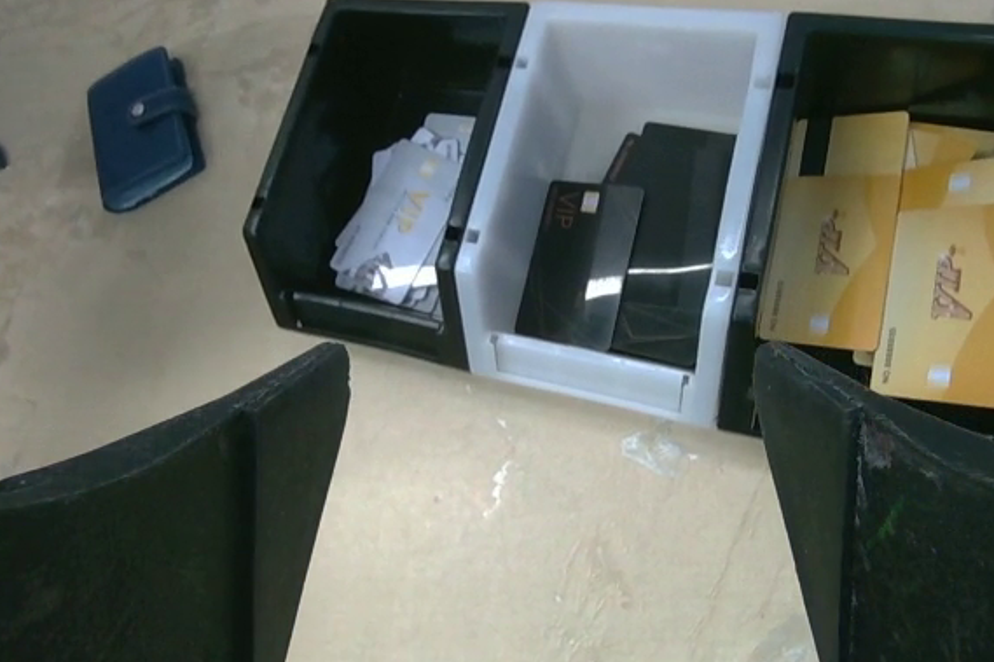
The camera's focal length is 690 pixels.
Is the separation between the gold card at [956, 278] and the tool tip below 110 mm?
no
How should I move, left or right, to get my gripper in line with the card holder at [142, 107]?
Left.
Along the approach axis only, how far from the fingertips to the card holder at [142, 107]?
30.6 cm.
